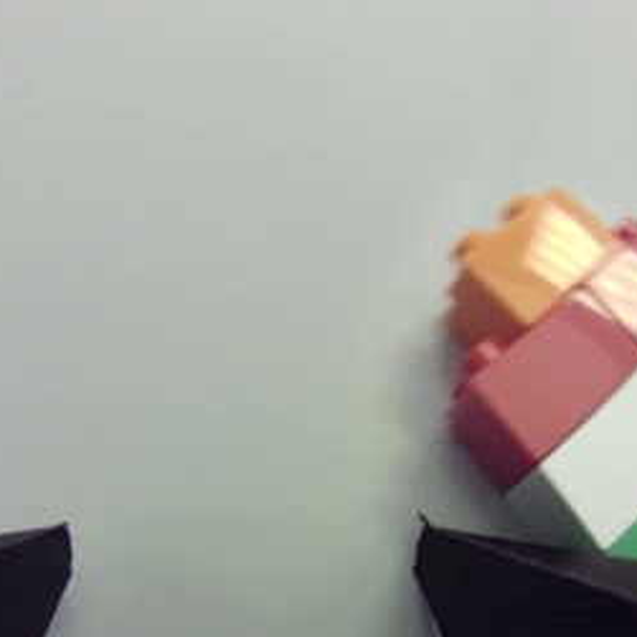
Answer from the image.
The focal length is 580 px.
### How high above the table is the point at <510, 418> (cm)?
3.0 centimeters

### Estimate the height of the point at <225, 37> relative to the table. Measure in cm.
0.0 centimeters

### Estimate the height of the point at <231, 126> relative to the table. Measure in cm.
0.0 centimeters

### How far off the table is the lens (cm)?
12.4 centimeters

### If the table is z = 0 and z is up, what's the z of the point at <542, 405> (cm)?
3.1 centimeters

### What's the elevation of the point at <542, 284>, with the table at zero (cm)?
3.0 centimeters

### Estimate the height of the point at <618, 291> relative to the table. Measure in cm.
3.1 centimeters

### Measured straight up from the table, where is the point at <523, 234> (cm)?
3.0 centimeters

